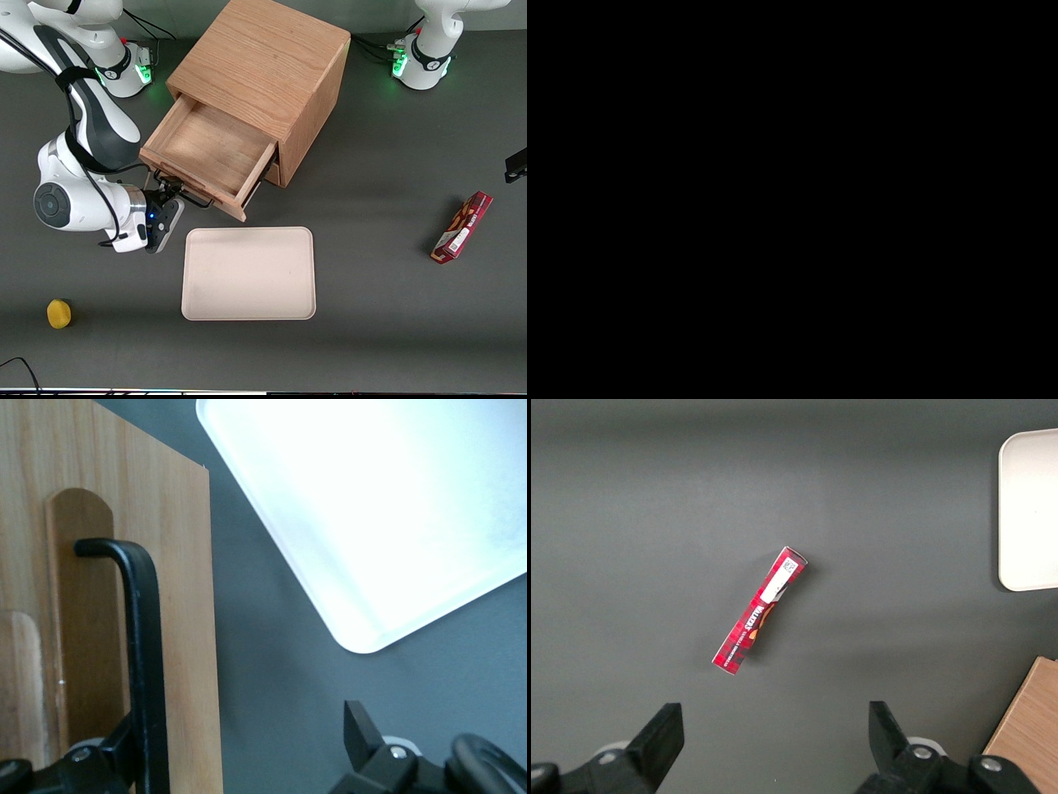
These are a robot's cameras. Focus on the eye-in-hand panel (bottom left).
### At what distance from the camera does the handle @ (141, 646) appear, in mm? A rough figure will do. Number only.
115

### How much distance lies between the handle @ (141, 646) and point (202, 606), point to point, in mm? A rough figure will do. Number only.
98

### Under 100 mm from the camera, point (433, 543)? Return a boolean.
False

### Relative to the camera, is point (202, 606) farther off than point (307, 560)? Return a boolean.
False

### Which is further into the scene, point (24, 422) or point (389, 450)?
point (389, 450)

